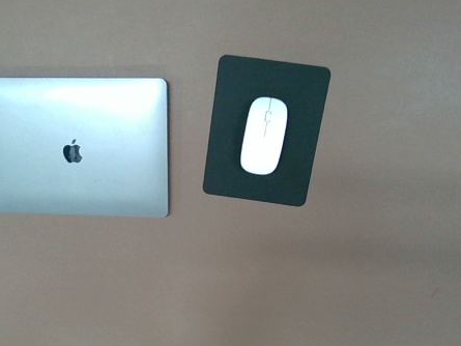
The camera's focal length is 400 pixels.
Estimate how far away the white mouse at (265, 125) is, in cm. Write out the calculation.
Physical span ~ 11.3 cm
Endpoints: (257, 174), (271, 98)
Apparent span = sqrt((271 - 257)**2 + (174 - 98)**2) = 77 px
Depth = focal length * physical span / apparent span = 400 * 11.3 / 77 = 58.7 cm
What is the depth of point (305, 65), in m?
0.584
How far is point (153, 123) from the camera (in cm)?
61.1
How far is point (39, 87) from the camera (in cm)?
61.0
